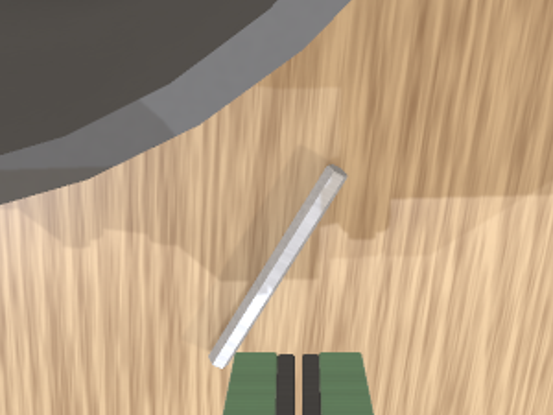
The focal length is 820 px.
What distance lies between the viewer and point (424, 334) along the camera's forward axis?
0.148m

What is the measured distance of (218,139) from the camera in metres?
0.131

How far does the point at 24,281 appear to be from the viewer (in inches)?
5.58

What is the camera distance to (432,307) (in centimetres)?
14.5

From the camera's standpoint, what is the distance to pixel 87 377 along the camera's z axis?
15.1cm

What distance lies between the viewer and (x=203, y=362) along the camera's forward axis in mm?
150

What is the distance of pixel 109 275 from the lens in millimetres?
142

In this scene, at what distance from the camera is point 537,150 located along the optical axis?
133 mm

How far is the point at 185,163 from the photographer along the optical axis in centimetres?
13.3
